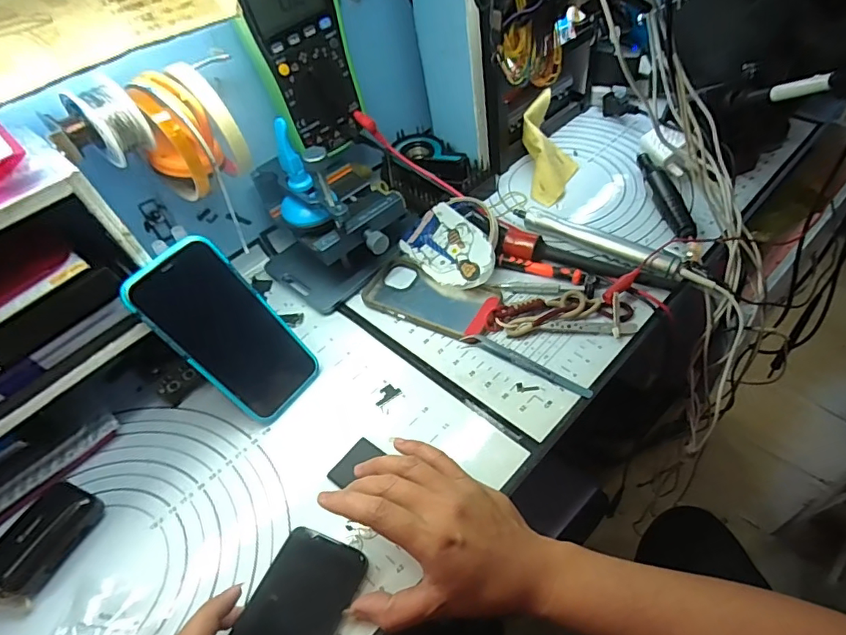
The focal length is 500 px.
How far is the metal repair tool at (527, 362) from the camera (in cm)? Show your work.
Edge pixels: (469, 336), (591, 395)
Actual span parallel to the image plane ≈ 12.3 cm
Span in the image = √((591 − 469)² + (395 − 336)²) = 136 px
Depth = focal length × actual span ÷ span in the image = 500 × 12.3 ÷ 136 = 45.2 cm
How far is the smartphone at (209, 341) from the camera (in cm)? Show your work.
Edge pixels: (154, 258), (296, 399)
Actual span parallel to the image plane ≈ 16.4 cm
Span in the image = √((296 − 154)² + (399 − 258)²) = 200 px
Depth = focal length × actual span ÷ span in the image = 500 × 16.4 ÷ 200 = 41.0 cm
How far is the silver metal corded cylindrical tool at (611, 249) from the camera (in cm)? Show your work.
Edge pixels: (520, 216), (715, 282)
Actual span parallel to the image plane ≈ 21.3 cm
Span in the image = √((715 − 520)² + (282 − 216)²) = 206 px
Depth = focal length × actual span ÷ span in the image = 500 × 21.3 ÷ 206 = 51.7 cm
